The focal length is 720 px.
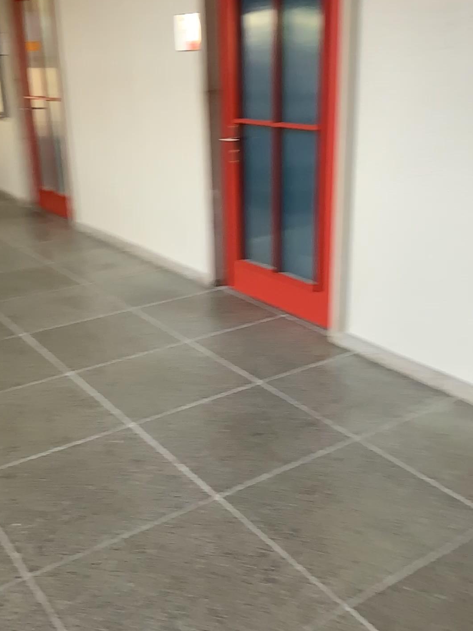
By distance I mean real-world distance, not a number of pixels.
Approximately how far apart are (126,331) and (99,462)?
1419mm

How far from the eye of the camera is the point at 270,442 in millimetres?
2906

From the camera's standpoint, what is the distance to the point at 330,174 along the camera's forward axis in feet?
12.5

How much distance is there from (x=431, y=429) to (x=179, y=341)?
60.5 inches

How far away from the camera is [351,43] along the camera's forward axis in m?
3.50

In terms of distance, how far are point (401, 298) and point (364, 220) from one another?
17.2 inches

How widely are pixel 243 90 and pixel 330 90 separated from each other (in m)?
0.83

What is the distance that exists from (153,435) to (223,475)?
0.44 m

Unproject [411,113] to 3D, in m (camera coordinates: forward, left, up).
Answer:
(3.22, -0.79, 0.91)

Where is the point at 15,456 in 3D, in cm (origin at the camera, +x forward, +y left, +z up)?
(285, 88, -56)

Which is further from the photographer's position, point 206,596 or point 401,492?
point 401,492

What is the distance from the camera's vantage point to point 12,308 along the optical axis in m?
4.52

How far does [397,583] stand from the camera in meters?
2.10

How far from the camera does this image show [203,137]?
4726 mm

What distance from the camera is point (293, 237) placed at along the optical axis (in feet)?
13.8

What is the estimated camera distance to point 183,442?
9.58ft

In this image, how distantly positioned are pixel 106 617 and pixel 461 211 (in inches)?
84.9

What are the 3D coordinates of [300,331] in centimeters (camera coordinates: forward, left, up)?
(408, -37, -9)

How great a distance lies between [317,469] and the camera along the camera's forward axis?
271cm
